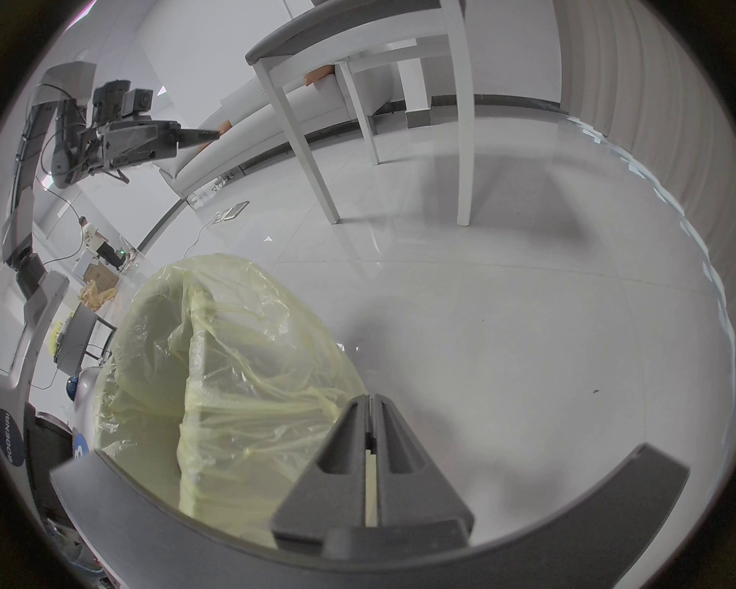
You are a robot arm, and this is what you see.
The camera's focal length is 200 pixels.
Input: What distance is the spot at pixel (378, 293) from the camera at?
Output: Roughly 35.6 centimeters
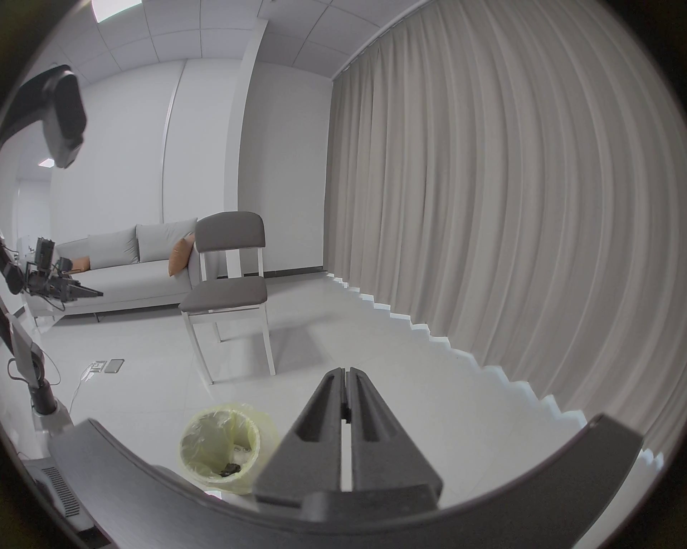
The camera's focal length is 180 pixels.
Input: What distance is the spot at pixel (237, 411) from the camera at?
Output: Roughly 41.5 centimeters
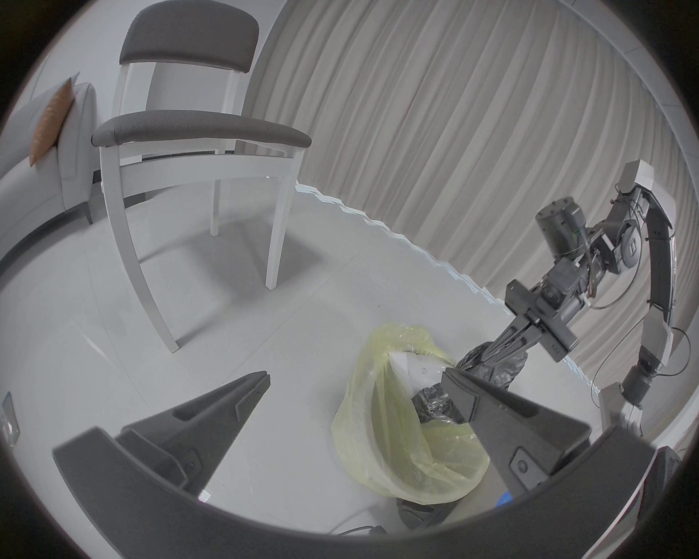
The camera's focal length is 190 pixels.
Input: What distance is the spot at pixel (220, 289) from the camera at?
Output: Roughly 49.7 centimeters
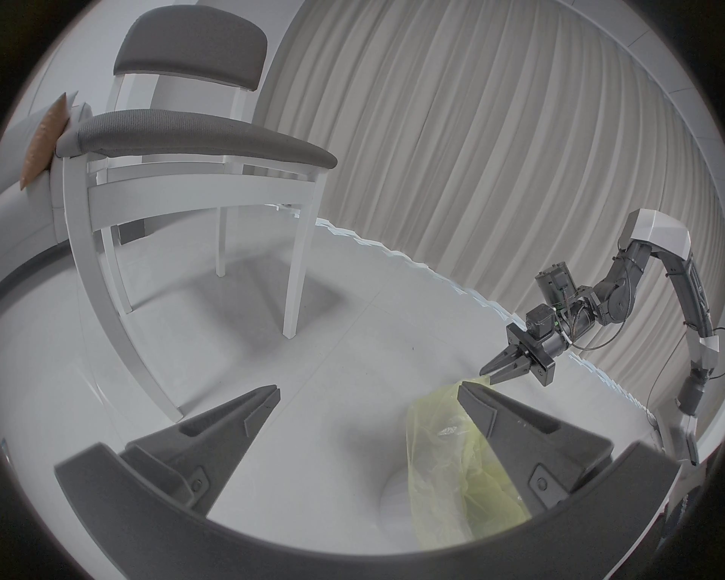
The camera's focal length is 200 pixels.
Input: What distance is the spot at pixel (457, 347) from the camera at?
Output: Roughly 71.0 centimeters
